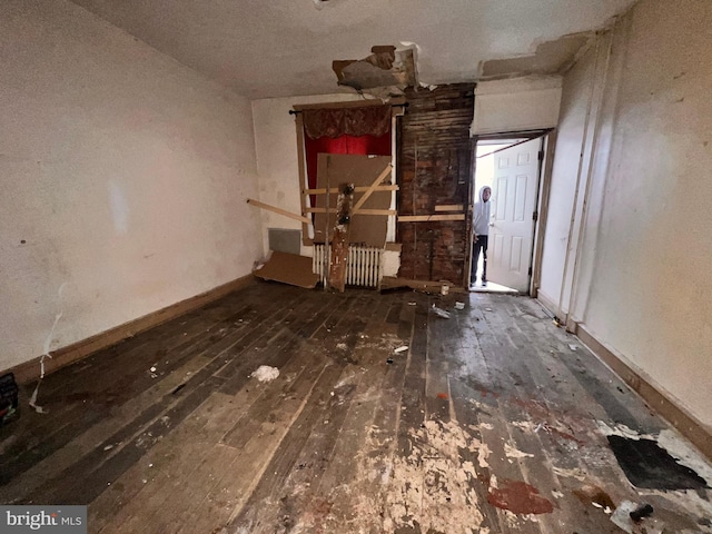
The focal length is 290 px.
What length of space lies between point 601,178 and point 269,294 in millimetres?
3805

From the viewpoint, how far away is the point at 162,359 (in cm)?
238

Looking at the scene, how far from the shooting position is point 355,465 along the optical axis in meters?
1.41

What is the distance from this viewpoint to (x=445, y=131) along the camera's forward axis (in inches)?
152

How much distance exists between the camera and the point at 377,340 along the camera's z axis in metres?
2.70

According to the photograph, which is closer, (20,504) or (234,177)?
(20,504)

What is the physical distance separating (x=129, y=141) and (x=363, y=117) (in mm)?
2716

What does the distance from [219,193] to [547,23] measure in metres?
3.82

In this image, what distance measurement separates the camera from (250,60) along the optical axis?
3.12 m

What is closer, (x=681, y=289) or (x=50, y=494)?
(x=50, y=494)

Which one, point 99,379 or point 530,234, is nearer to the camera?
point 99,379

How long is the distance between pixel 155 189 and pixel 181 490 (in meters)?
2.74

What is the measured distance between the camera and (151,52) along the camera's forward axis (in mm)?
2830

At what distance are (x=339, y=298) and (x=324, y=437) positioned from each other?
7.85ft

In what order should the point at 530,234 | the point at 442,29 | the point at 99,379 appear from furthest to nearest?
the point at 530,234 → the point at 442,29 → the point at 99,379

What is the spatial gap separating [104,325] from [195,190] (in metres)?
1.71

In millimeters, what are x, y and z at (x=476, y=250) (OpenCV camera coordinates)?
(1931, -258, 4703)

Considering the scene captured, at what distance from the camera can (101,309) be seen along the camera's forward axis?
2.54m

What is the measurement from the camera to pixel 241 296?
3953 mm

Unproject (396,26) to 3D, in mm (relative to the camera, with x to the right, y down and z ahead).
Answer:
(343, -2032, 2480)

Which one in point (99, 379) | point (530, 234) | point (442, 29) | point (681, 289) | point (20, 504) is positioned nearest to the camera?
point (20, 504)

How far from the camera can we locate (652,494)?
1.27 metres

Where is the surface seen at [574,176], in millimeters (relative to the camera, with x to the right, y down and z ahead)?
(2191, -909, 2947)
